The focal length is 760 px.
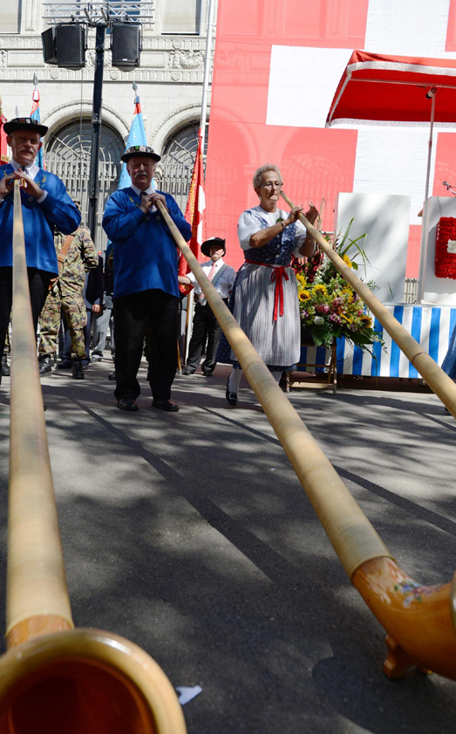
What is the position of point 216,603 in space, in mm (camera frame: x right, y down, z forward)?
(-33, 696, 2241)

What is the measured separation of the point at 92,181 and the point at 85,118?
11201 millimetres

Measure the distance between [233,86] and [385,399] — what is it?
6467mm

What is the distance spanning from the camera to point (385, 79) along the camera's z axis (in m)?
7.74

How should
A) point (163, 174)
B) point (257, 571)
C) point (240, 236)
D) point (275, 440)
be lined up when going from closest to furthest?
point (257, 571) < point (275, 440) < point (240, 236) < point (163, 174)

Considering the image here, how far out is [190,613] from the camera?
2.16m

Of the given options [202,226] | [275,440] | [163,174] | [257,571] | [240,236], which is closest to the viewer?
[257,571]

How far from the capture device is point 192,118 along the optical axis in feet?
67.9

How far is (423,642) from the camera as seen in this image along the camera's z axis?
150cm

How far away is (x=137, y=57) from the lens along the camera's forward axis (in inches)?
499

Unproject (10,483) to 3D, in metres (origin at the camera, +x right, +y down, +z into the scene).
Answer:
(-0.45, 0.24, 1.56)

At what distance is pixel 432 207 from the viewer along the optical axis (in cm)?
900

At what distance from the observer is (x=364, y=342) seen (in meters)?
7.72

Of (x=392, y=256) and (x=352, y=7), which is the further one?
(x=352, y=7)

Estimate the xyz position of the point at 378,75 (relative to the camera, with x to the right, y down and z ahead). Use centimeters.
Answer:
(150, -290, 764)

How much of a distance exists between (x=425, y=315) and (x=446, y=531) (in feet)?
18.5

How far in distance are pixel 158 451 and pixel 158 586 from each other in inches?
75.0

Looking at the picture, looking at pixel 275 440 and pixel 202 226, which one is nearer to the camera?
pixel 275 440

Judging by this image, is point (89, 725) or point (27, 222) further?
point (27, 222)

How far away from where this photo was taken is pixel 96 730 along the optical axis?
122 cm

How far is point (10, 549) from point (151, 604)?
94 centimetres

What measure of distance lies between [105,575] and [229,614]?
0.46 metres

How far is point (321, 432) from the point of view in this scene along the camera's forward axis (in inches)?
201
